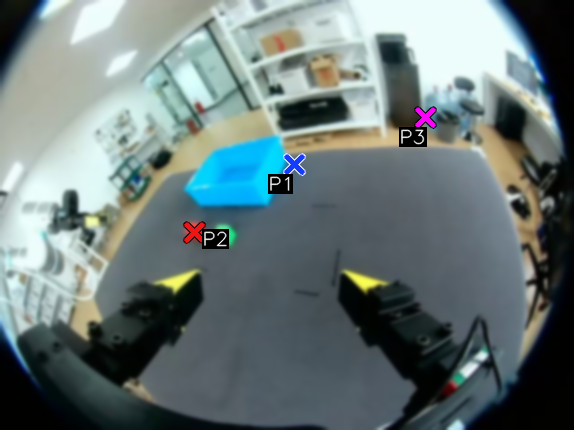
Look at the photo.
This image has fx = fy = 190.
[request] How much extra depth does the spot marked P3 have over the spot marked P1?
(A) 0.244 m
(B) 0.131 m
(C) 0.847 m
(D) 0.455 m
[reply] (C) 0.847 m
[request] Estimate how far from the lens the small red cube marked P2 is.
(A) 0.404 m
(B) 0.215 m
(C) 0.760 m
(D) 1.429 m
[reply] (A) 0.404 m
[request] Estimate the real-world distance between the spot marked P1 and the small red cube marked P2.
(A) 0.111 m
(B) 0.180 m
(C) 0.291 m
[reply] (C) 0.291 m
